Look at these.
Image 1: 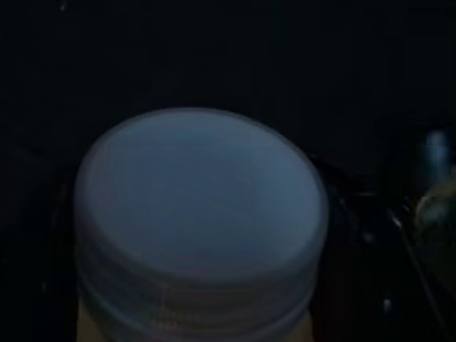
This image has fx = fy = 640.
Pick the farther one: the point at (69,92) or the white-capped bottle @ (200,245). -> point at (69,92)
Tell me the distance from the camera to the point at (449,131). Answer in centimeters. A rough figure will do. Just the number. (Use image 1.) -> 52
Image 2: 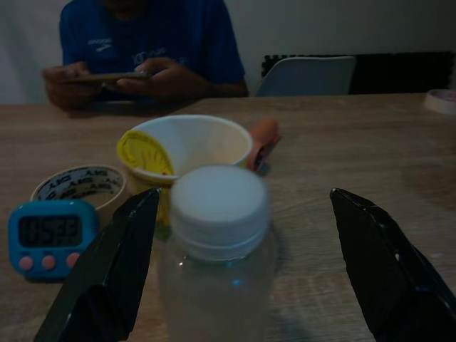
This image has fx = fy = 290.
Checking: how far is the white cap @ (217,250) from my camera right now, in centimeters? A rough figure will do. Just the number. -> 10
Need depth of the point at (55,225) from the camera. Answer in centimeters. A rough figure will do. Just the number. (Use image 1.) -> 8
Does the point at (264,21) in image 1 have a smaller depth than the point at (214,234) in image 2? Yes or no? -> No
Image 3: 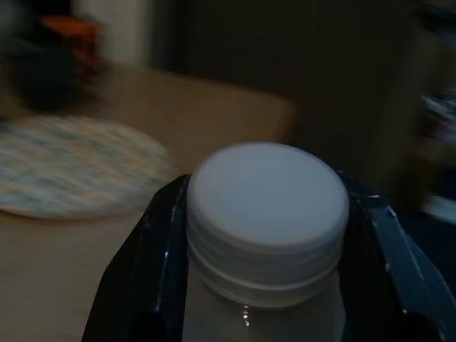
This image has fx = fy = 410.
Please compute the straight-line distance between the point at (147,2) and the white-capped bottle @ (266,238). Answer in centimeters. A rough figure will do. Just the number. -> 88
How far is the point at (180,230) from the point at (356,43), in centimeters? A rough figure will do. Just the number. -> 88
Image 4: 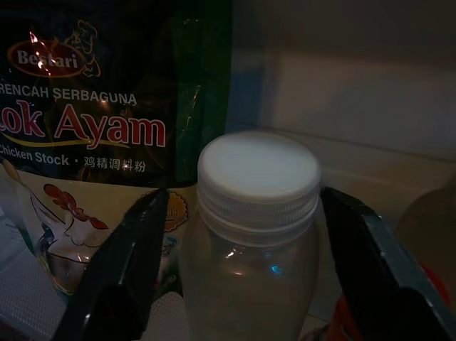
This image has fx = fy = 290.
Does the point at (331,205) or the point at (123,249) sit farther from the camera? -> point at (331,205)
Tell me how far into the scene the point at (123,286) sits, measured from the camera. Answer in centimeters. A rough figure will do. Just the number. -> 6
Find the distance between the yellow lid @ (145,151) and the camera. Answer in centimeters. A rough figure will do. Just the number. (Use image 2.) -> 21
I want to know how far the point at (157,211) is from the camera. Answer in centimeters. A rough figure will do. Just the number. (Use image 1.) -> 8
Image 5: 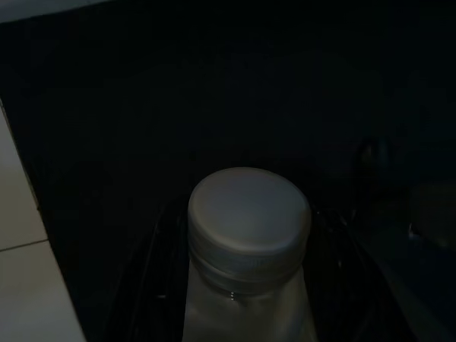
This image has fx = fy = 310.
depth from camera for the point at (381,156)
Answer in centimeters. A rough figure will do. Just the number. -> 58
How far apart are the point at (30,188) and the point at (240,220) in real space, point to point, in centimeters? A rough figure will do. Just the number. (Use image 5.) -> 59
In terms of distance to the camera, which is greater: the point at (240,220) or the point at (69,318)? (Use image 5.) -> point at (69,318)
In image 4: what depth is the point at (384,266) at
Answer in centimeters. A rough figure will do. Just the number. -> 7
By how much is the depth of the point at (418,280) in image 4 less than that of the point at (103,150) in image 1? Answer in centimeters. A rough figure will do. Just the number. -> 3
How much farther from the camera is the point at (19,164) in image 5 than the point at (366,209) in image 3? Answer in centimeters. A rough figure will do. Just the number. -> 46
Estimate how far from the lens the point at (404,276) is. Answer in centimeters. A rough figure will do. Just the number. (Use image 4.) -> 6
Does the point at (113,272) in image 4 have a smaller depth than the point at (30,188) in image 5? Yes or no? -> Yes
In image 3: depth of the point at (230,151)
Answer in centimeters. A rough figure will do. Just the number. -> 10
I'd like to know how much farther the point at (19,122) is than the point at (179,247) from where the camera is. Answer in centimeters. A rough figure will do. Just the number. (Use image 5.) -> 45
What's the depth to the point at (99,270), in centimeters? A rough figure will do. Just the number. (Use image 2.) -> 7
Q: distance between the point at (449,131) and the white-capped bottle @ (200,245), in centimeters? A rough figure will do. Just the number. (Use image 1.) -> 47
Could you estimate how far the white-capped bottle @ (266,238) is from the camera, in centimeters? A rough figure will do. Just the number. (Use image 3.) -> 8
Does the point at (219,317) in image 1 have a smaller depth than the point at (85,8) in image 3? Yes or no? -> Yes
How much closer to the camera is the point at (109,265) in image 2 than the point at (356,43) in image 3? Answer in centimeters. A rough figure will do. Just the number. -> 79
